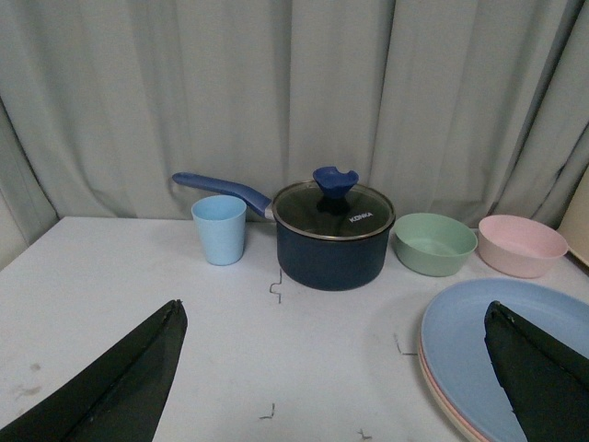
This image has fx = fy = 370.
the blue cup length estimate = 0.104 m
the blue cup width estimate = 0.064 m
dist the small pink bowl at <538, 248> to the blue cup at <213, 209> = 0.514 m
